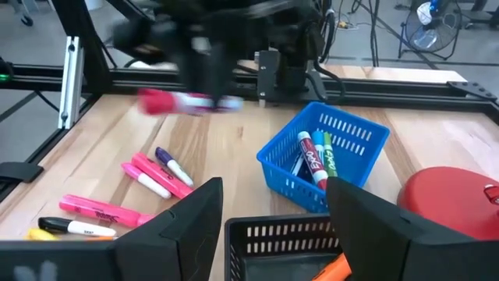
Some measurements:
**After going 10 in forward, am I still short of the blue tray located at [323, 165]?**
no

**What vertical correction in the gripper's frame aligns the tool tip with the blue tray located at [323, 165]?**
down 86 mm

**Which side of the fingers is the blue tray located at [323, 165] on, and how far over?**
right 82 mm

